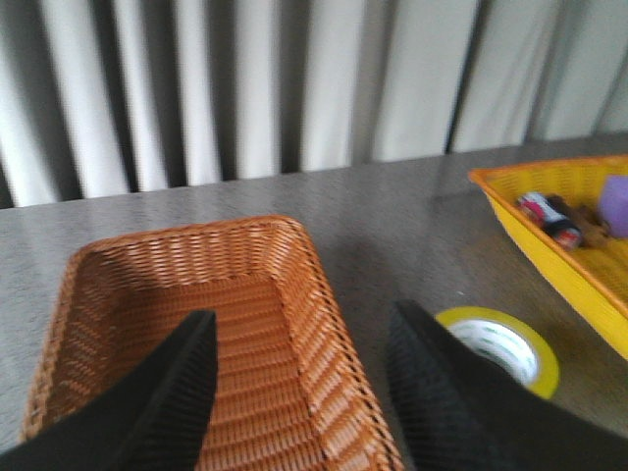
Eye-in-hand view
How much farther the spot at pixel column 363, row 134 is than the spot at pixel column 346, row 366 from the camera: 40.5 cm.
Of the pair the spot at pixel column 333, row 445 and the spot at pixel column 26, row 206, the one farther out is the spot at pixel column 26, row 206.
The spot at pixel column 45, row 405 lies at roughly 35.1 cm from the camera.
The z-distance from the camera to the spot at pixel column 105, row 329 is 47.7 cm.
